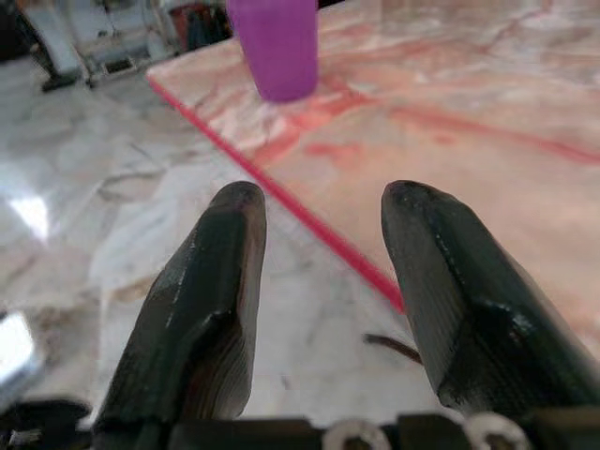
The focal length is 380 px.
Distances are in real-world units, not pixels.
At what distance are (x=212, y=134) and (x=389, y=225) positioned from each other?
0.821ft

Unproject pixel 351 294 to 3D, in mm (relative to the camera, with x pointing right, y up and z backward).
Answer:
(134, -187, -951)

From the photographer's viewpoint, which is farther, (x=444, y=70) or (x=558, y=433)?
(x=444, y=70)

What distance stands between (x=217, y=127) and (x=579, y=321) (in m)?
0.277

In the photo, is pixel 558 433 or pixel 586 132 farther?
pixel 586 132

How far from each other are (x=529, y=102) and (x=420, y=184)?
0.748 ft

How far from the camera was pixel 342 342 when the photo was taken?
90.0cm

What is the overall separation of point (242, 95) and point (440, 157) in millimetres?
211

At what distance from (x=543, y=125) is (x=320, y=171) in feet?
0.485

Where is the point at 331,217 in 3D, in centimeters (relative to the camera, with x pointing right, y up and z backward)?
(1.7, 0.2, -19.6)

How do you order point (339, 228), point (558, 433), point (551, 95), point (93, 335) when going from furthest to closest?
1. point (93, 335)
2. point (551, 95)
3. point (339, 228)
4. point (558, 433)

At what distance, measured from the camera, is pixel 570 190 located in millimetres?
188

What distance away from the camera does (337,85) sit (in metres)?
0.335

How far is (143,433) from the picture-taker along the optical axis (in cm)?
6.4

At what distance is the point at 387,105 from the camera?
11.47 inches

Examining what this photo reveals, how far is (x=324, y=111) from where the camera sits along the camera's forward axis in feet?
0.991

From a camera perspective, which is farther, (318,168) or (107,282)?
(107,282)

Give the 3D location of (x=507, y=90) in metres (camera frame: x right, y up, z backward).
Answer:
(0.159, 0.099, -0.280)

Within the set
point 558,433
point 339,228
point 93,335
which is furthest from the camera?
point 93,335

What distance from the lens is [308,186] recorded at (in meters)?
0.228

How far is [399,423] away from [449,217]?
39 mm

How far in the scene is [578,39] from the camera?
13.11 inches

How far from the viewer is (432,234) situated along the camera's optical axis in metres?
0.068
